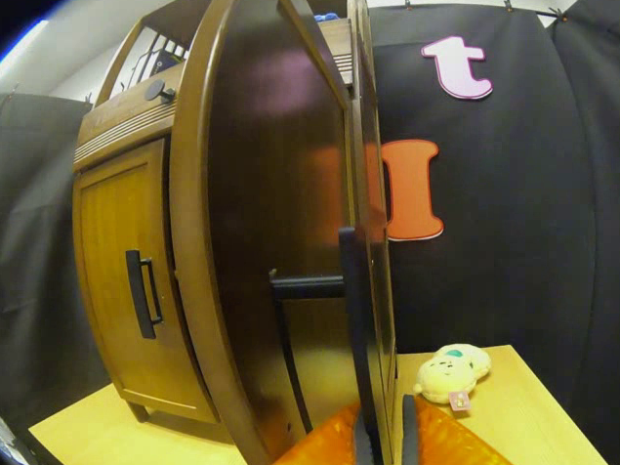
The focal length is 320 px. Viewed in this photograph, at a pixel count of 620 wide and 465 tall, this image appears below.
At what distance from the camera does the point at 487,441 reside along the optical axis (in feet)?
1.142

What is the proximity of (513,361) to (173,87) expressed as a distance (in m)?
1.008

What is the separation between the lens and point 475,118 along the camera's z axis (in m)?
0.758

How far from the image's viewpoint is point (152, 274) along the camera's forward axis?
0.445m

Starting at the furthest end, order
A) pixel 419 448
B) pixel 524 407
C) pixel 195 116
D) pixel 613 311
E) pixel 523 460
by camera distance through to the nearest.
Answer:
pixel 613 311
pixel 524 407
pixel 523 460
pixel 195 116
pixel 419 448

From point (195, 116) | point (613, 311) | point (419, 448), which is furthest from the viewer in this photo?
point (613, 311)

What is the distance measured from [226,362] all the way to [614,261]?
1.000m

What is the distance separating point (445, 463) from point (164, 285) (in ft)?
1.524

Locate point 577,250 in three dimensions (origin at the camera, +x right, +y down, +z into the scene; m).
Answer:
(0.765, 0.037, 0.655)

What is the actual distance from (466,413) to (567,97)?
1092mm

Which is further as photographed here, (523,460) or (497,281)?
(497,281)

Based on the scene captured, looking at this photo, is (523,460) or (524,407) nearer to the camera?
(523,460)

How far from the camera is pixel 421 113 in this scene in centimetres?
80.5

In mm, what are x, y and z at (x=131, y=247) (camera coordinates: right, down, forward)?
(-302, 18, 457)

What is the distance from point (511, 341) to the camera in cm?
72.3

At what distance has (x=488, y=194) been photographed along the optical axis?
2.463 feet

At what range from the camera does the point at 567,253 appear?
666 millimetres

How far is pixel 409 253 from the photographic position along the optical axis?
0.827 metres

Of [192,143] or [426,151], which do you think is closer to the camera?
[192,143]

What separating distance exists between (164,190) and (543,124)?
0.986 m

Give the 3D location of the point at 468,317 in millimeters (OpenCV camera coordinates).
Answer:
(448, 277, 774)

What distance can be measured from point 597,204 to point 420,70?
28.56 inches

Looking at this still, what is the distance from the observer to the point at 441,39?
784mm
